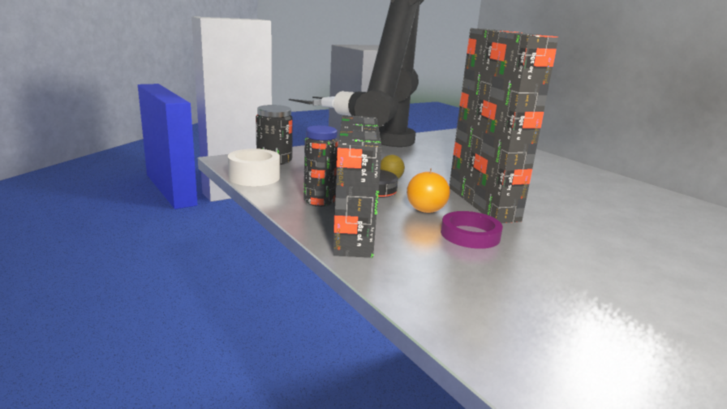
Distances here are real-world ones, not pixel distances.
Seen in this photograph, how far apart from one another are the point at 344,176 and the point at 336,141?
20.7 centimetres

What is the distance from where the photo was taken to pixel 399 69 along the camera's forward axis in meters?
1.231

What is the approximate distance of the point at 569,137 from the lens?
4.397ft

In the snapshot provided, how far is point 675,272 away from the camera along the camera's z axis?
2.530 feet

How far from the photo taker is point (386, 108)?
118.4 cm

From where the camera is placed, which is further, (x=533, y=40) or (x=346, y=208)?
(x=533, y=40)

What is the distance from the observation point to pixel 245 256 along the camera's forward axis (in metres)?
2.522

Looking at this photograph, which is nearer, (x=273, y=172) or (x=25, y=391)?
(x=273, y=172)

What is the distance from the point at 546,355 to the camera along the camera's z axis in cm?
56.1

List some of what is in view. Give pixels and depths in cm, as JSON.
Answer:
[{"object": "box", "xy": [357, 187], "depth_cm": 70.9}, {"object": "jar", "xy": [275, 131], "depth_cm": 110.8}, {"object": "ball", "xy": [393, 165], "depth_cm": 105.7}]

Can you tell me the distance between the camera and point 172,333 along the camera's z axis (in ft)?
6.291

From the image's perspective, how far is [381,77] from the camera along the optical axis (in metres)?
1.210

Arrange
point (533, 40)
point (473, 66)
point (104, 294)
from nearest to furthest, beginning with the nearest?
point (533, 40), point (473, 66), point (104, 294)

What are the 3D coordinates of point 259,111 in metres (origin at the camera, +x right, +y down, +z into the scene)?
(-0.232, -0.207, 1.107)

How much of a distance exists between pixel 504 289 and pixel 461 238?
0.135m

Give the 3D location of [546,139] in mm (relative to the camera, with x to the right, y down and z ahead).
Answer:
(515, -182, 1401)

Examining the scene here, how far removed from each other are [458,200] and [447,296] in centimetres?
37.1

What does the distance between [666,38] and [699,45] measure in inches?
2.81
